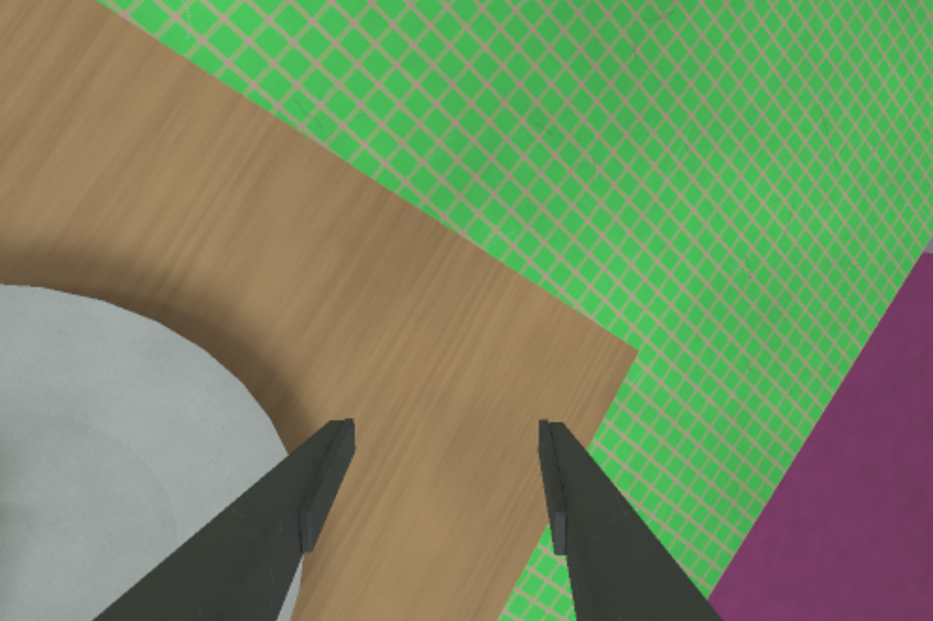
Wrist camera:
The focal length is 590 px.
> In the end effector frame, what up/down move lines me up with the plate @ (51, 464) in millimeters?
Down: 14 mm
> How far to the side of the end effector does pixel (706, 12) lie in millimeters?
Right: 93 mm
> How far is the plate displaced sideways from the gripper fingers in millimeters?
Left: 104 mm
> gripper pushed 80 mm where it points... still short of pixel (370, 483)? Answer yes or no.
No
